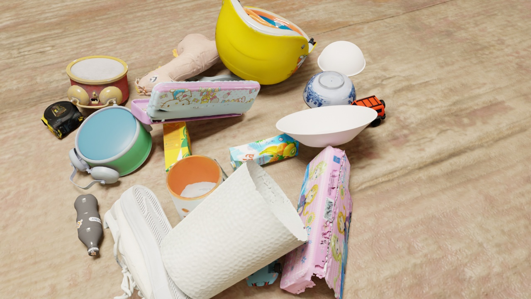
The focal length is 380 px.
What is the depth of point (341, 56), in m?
0.852
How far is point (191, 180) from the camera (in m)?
0.555
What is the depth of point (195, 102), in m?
0.663
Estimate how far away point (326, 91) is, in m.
0.775
